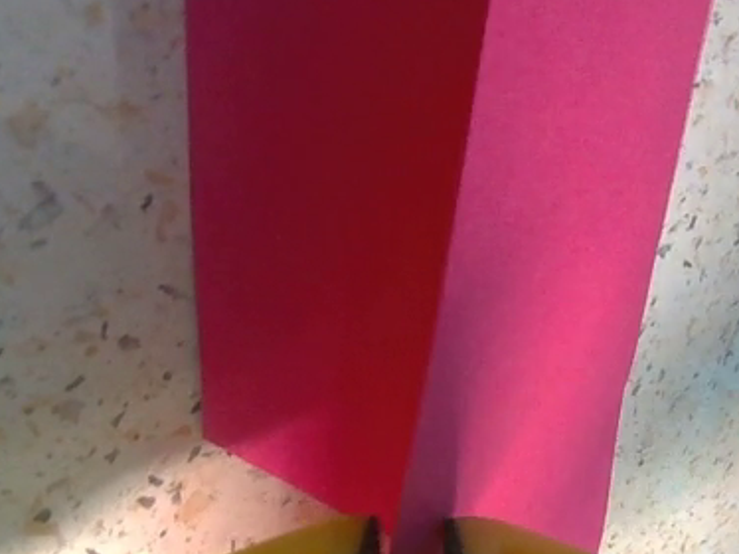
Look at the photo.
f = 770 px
The scene depth at the surface at [459, 412] is eighty-four millimetres.
The scene depth at the paper near [599, 153] is ninety-three millimetres.
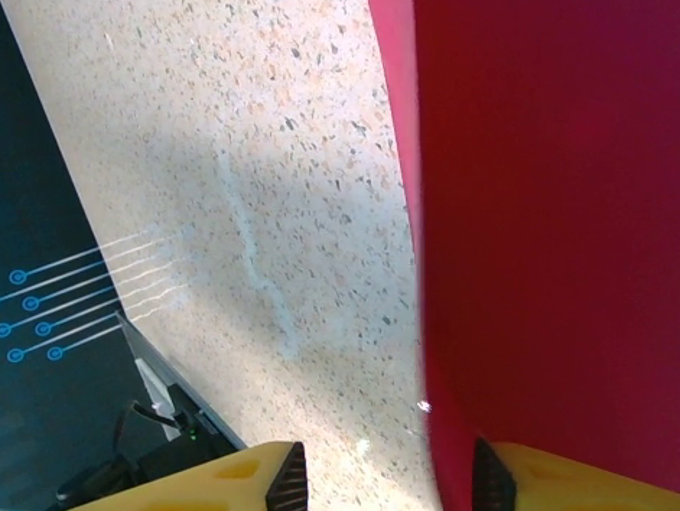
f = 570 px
The scene depth at the paper near [611, 195] is ninety-nine millimetres.
The scene depth at the surface at [324, 299] is two hundred twenty-six millimetres.
